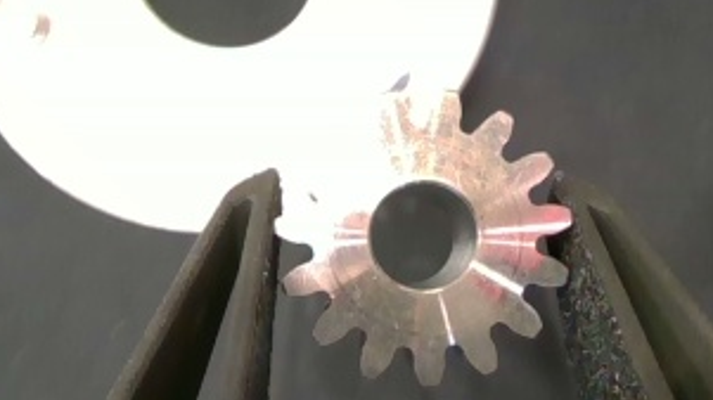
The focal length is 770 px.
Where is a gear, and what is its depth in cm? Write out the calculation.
Pixel: (446, 200)
Edges: (317, 339), (533, 154)
Span in pixels = sqrt((533 - 317)**2 + (339 - 154)**2) = 284 px
True span ~ 4.0 cm
Depth = focal length * true span / span in pixels = 770 * 4.0 / 284 = 10.8 cm
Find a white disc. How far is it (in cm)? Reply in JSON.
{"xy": [145, 114], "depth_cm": 19.2}
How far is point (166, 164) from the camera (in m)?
0.19
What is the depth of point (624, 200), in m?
0.20
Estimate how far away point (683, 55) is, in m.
0.20
